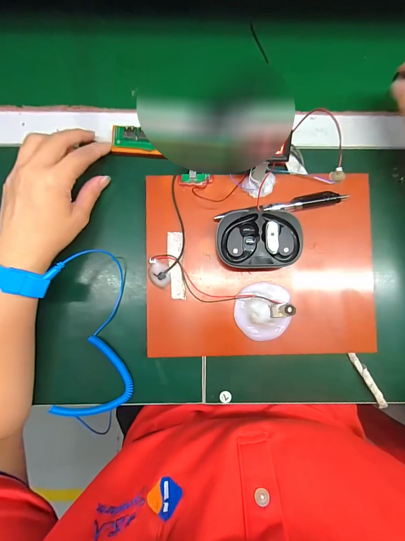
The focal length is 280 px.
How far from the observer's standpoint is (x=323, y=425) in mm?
269

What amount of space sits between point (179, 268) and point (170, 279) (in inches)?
0.61

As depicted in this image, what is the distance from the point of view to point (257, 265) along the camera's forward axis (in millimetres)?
287

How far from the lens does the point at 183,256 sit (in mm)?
315

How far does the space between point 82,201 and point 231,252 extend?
0.554 feet

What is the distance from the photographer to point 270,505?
204 mm

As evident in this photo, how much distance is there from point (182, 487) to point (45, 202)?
27.8cm

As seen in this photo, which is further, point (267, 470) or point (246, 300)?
point (246, 300)

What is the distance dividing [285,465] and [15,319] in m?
0.290

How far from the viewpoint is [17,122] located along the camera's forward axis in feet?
1.153

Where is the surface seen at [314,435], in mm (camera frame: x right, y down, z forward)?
(104, 154, 248)

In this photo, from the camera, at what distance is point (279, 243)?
28.4 centimetres

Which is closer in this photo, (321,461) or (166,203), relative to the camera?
(321,461)

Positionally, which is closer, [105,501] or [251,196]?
[105,501]

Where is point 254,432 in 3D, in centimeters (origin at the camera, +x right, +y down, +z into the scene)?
(4.9, 15.3, 25.6)

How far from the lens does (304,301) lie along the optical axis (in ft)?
1.017

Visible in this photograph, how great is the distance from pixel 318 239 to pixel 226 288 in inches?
4.57

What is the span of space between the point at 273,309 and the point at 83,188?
24.2 centimetres

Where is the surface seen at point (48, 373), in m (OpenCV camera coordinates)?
(-0.177, 0.119, 0.326)

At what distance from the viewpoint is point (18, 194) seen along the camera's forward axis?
276 millimetres

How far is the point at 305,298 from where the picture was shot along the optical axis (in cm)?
31.0
